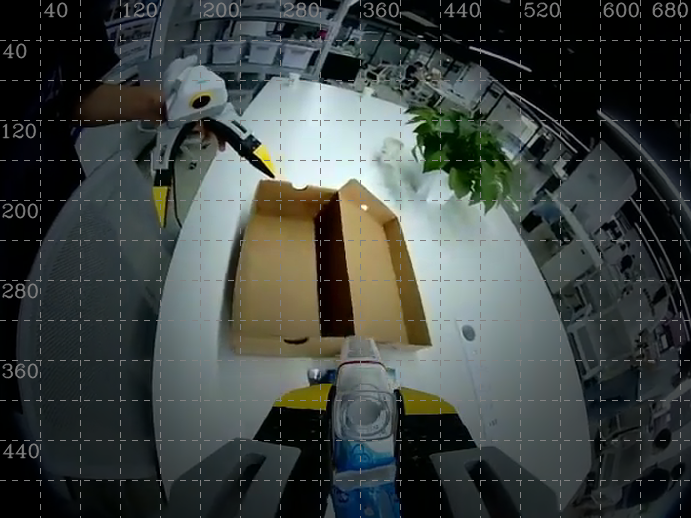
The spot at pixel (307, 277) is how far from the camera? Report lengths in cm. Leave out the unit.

42.3

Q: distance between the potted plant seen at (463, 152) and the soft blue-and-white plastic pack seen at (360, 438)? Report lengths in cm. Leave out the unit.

65.5

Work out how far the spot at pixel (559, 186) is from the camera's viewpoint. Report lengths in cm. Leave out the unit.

328.6

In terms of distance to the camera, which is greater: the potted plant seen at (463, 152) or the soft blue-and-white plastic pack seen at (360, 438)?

potted plant

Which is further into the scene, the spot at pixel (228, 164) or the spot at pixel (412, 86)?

spot at pixel (412, 86)

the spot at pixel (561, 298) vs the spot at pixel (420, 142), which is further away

spot at pixel (561, 298)

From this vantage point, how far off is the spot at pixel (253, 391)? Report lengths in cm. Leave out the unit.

28.6

